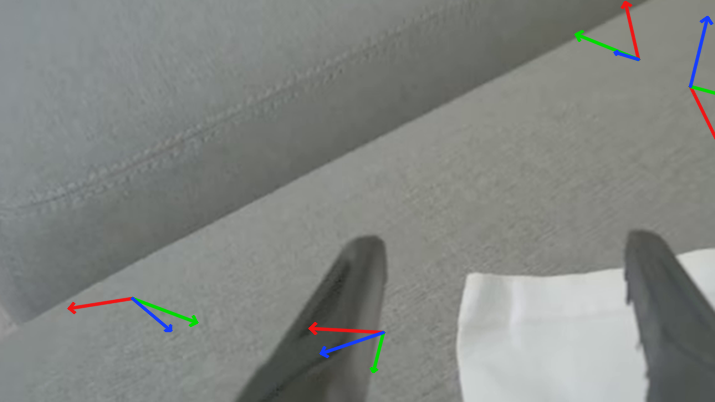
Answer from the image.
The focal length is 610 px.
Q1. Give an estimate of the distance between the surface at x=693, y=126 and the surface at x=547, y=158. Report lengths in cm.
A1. 6.2cm

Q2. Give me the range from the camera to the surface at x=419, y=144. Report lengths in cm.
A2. 28.7cm

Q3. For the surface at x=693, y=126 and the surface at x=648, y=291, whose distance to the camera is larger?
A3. the surface at x=693, y=126

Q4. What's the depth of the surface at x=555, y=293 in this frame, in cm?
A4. 19.6cm

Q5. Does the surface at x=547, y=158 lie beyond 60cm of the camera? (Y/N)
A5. N

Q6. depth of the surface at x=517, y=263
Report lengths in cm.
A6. 21.1cm

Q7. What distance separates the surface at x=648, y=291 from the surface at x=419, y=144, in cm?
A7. 20.7cm

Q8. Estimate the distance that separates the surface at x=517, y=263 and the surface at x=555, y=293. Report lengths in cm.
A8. 2.0cm

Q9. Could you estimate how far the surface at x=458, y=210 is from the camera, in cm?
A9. 23.9cm

